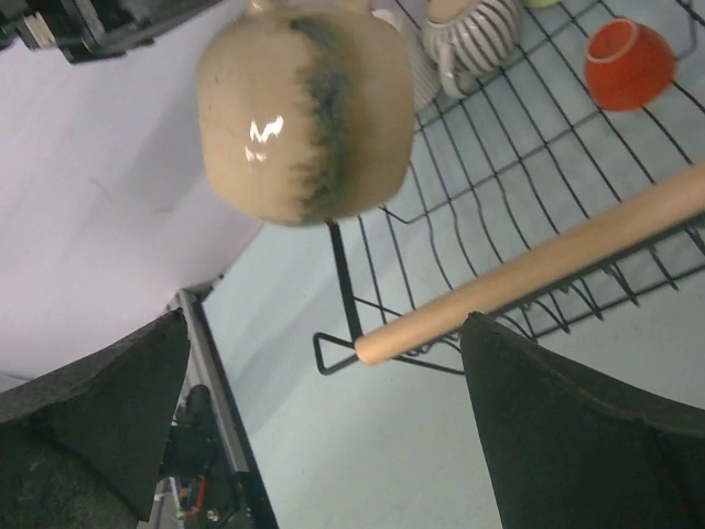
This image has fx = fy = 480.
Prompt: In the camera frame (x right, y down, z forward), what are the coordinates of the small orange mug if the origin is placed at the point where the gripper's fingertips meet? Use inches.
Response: 9.3, -7.0, 8.4

